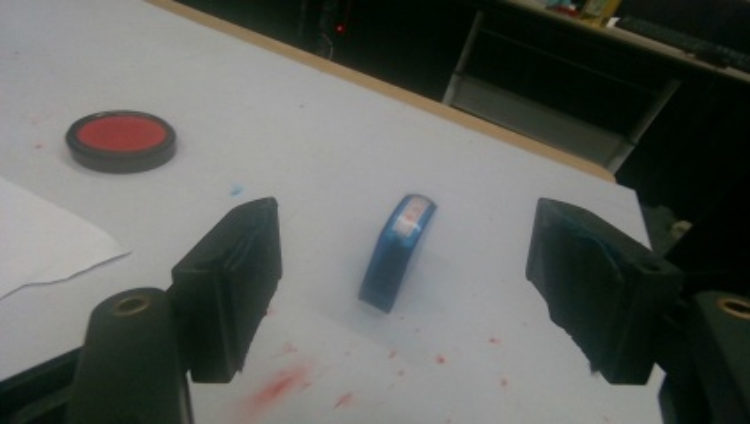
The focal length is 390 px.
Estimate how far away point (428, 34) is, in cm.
166.1
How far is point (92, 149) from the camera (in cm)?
25.9
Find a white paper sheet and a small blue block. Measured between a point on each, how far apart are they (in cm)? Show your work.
White paper sheet: at (39, 241), depth ≈ 20.9 cm
Small blue block: at (398, 253), depth ≈ 20.4 cm
Offset in the image plane ≈ 19.7 cm
Depth offset = 20.9 − 20.4 = 0.5 cm
Distance = √(offset in the image plane² + depth offset²) = √(19.7² + 0.5²) = 19.7 cm
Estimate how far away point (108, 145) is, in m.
0.27
